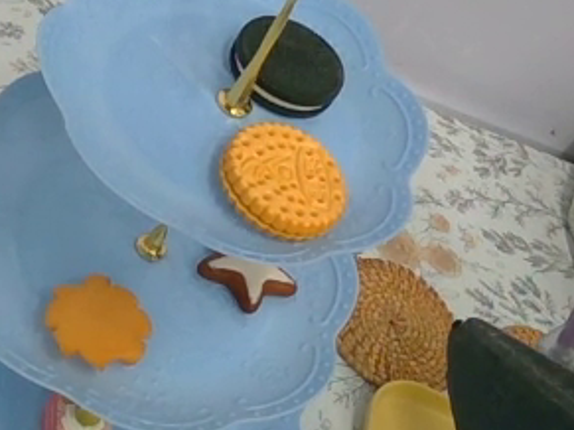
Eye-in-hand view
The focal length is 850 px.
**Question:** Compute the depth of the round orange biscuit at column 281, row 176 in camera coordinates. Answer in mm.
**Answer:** 300

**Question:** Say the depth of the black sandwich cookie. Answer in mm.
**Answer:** 332

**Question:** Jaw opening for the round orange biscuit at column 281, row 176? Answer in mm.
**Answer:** 48

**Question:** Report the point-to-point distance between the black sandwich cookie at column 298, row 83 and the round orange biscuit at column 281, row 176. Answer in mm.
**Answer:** 51

